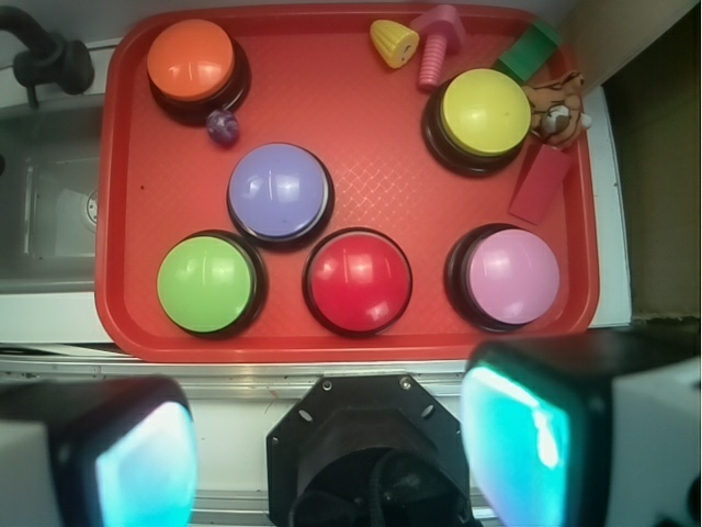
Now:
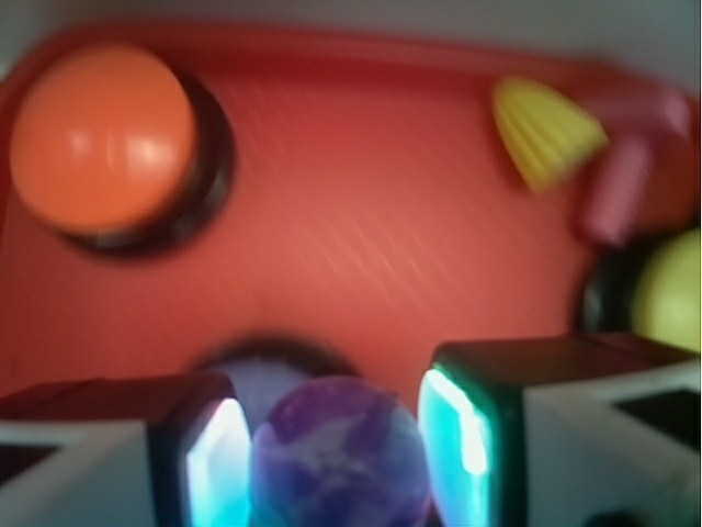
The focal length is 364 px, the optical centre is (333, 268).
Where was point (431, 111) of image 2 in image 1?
[342, 40]
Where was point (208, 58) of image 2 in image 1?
[231, 25]
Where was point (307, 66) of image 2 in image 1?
[279, 24]
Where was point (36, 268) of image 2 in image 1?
[153, 133]
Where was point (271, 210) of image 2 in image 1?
[269, 93]
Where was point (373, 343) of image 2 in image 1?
[324, 148]
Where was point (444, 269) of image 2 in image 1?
[355, 111]
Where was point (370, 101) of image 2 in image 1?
[311, 38]
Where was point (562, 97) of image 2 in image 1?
[402, 23]
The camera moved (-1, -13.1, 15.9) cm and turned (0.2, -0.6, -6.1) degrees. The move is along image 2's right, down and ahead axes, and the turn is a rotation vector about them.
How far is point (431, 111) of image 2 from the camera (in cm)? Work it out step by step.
Same point in image 1: (342, 40)
Lens distortion: too large to triangulate
Estimated depth: about 15.5 cm
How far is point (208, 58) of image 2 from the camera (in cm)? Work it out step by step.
Same point in image 1: (231, 25)
Lens distortion: too large to triangulate
Estimated depth: about 14.8 cm
